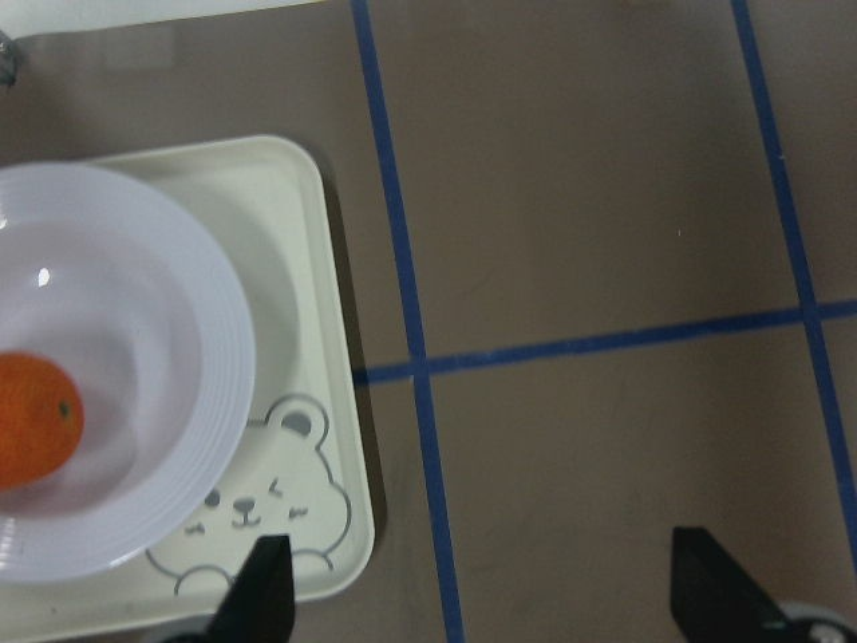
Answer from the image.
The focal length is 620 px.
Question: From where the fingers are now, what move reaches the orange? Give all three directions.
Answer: 21.2 cm left, 0.1 cm up, 15.7 cm forward.

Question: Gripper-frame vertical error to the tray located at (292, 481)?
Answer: 5.3 cm down.

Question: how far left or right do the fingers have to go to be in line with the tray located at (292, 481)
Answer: 9.1 cm left.

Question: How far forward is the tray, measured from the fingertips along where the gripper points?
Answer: 18.6 cm.

